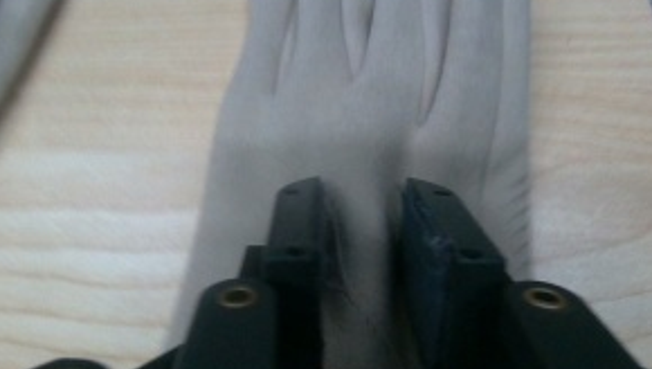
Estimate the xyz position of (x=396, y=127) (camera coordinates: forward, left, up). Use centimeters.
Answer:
(10.9, -1.6, 1.3)

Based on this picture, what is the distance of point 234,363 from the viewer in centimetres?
5.7

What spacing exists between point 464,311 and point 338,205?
0.114 ft

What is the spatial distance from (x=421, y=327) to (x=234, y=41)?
0.115m

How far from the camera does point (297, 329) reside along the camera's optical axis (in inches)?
2.90

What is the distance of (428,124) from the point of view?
0.109m

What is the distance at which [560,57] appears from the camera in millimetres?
147

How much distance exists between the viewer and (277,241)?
7.8 centimetres

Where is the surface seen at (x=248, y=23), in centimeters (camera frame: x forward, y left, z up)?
(15.1, 2.4, 4.9)

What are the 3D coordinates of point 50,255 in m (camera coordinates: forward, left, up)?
(0.128, 0.074, -0.019)

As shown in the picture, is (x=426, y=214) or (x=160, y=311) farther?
(x=160, y=311)

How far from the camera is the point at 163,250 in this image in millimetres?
126

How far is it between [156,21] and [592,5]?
0.470 feet

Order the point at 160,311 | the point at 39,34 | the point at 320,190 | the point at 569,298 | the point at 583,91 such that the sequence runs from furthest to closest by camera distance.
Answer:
the point at 39,34, the point at 583,91, the point at 160,311, the point at 320,190, the point at 569,298

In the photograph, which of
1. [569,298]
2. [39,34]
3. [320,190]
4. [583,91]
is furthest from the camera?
[39,34]

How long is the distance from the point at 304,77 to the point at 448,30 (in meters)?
0.040

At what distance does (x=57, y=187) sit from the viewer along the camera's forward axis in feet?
0.453

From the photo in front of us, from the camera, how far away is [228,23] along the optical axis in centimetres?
16.6

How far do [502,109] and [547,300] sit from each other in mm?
58

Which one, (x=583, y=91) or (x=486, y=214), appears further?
(x=583, y=91)

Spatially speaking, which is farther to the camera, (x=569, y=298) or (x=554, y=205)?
(x=554, y=205)

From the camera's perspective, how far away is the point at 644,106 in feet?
0.447

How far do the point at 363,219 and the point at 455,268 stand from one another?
0.092 ft
